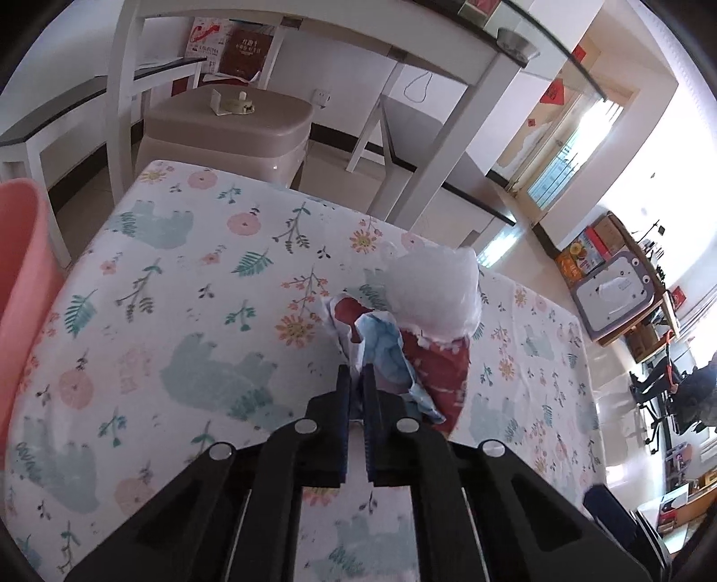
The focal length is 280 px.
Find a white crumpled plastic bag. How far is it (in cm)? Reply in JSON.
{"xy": [435, 291], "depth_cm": 14.9}
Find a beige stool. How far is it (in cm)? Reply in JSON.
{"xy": [229, 126], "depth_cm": 29.1}
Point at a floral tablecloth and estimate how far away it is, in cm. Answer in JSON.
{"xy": [188, 323], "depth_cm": 12.8}
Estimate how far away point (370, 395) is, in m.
0.096
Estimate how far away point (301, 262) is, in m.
0.181
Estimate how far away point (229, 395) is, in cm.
11.8
